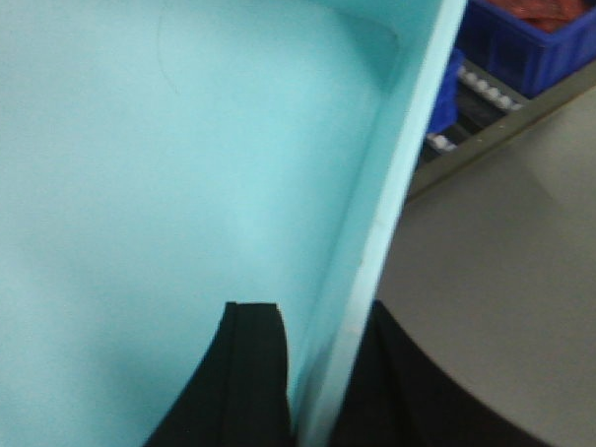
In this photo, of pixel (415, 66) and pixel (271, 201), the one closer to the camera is pixel (415, 66).
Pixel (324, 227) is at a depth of 179 mm.
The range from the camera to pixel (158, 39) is 197 mm.
